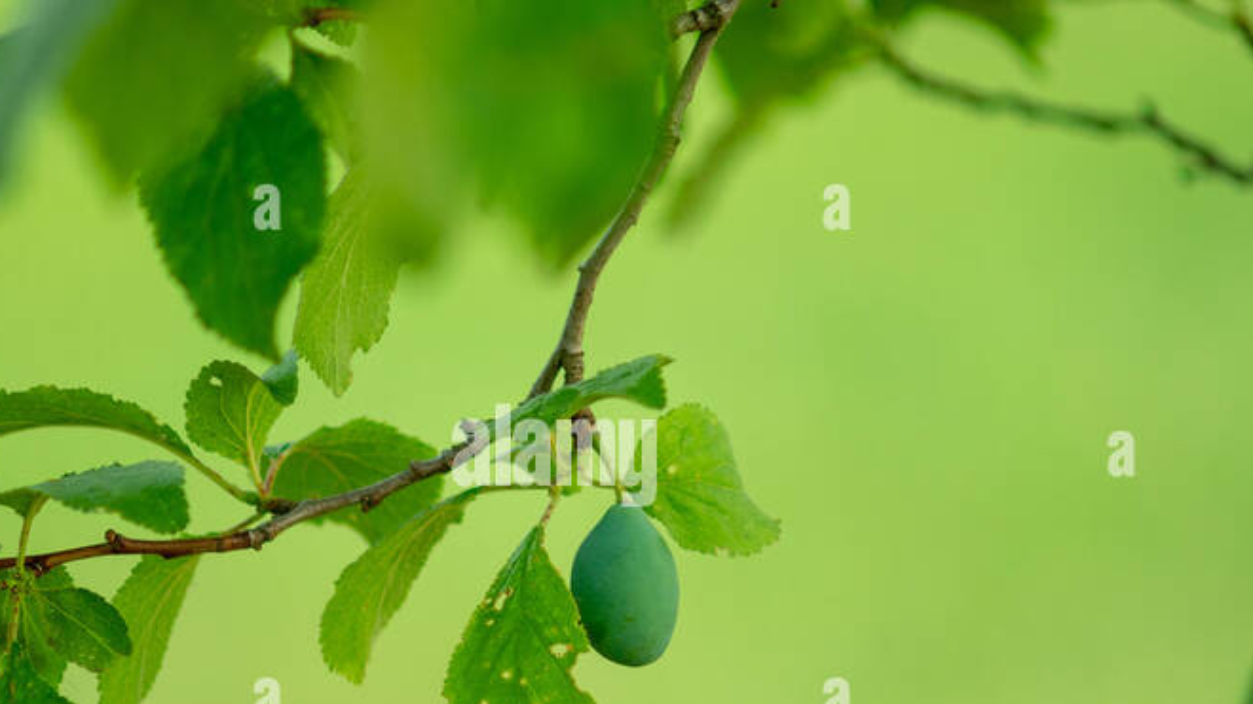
The depth of the green leaf near (519, 693) is 52 centimeters.
In camera coordinates, point (251, 317) has a depth of 40 centimeters.
Behind point (247, 247), at a greater camera distance, sits point (346, 306), by 9 centimeters.
Point (528, 629) sits 52 centimeters from the camera.
The vector from the green leaf near (519, 693) to the green plum near (627, 587) has a length of 4 centimeters.
The camera sees the green plum at a depth of 54 centimeters.
The estimated distance from point (528, 629) to point (346, 306) is 7 centimeters.
